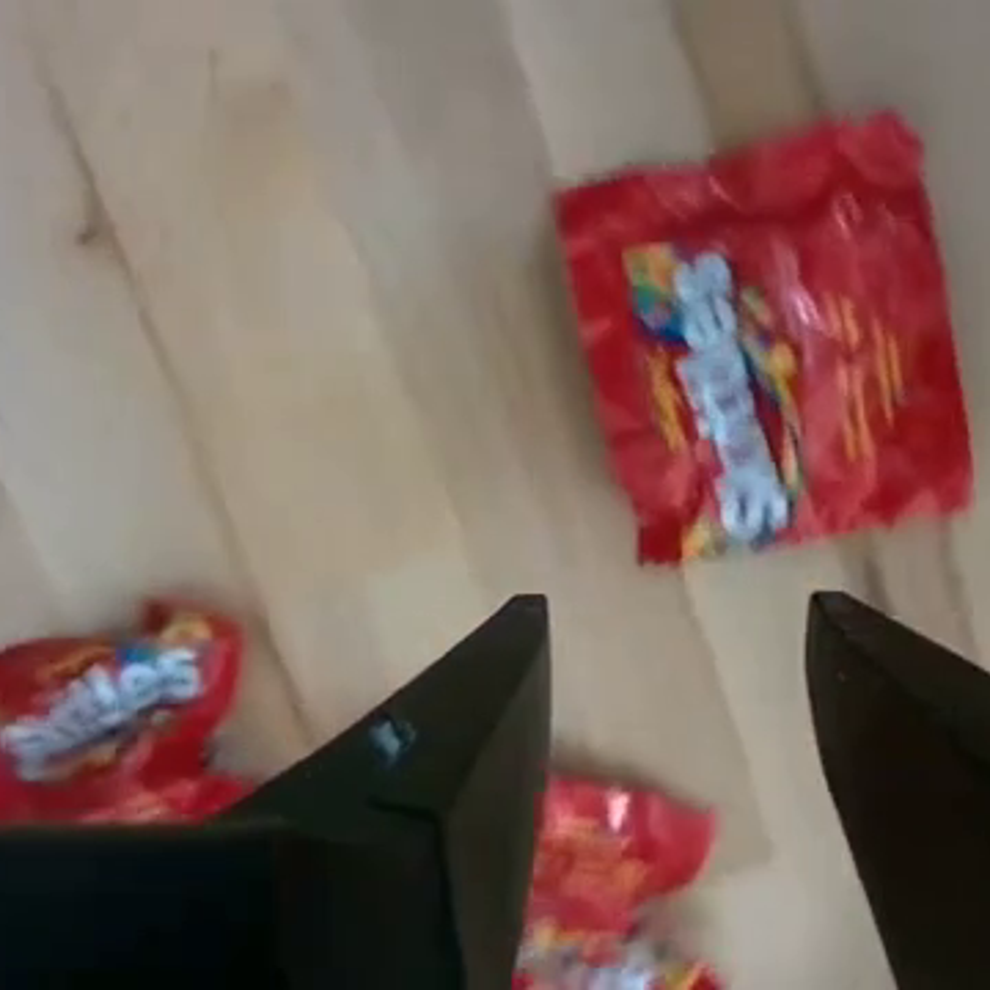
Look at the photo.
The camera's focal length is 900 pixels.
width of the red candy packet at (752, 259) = 72mm
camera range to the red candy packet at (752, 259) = 177mm
